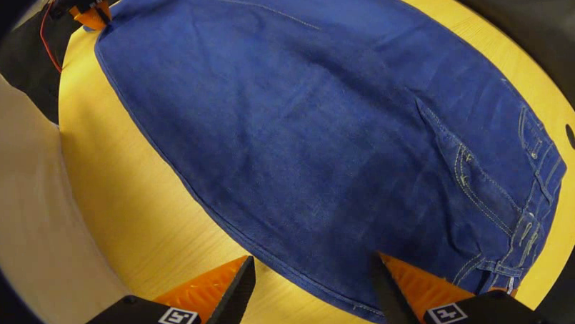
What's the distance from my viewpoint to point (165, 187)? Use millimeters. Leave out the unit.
176
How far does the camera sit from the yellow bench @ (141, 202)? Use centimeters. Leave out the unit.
17.5
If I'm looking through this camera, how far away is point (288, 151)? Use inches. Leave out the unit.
6.6
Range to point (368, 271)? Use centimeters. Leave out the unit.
13.9
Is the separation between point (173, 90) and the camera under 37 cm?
Yes
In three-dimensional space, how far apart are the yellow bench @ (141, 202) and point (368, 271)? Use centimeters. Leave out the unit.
20.1
